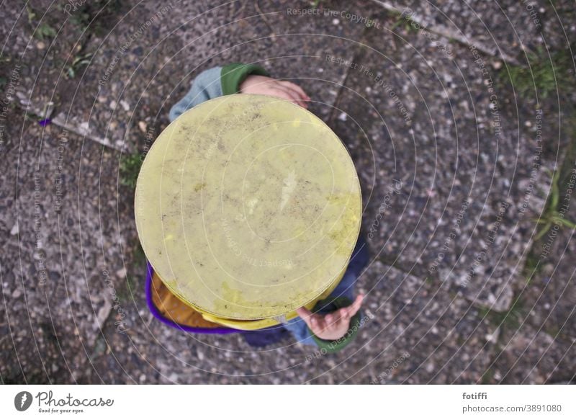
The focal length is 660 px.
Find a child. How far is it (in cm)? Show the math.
Pixel: (342, 301)
Edges: (230, 65), (338, 349)
Span in the image = √((338 − 230)² + (349 − 65)²) = 304 px
Real span ≈ 42.7 cm
Depth = focal length × real span ÷ span in the image = 660 × 42.7 ÷ 304 = 92.7 cm
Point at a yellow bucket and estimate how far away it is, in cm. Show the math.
Pixel: (249, 209)
Edges: (230, 96), (268, 325)
Span in the image = √((268 − 230)² + (325 − 96)²) = 232 px
Real span ≈ 28.1 cm
Depth = focal length × real span ÷ span in the image = 660 × 28.1 ÷ 232 = 79.9 cm
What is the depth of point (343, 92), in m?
0.98
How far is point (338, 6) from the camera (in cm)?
97.7
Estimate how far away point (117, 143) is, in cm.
99.6
